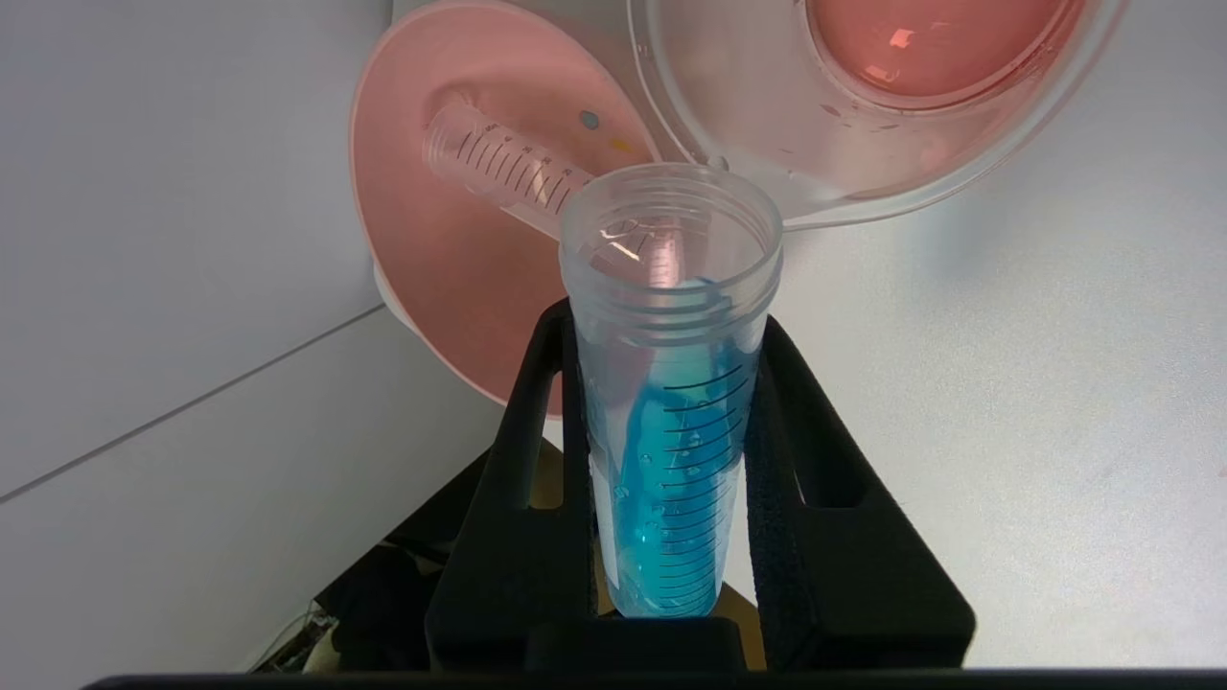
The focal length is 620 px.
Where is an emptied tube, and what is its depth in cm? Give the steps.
Location: (483, 156)
Opposite edges: (485, 197), (520, 134)
Span in pixels = sqrt((520 - 485)^2 + (197 - 134)^2) = 72 px
True span: about 2.8 cm
Depth = focal length * true span / span in pixels = 620 * 2.8 / 72 = 24.1 cm
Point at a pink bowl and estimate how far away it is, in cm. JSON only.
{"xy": [474, 51], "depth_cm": 22.6}
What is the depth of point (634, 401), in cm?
10.5
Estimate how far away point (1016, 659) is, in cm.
27.1
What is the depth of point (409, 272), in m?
0.270
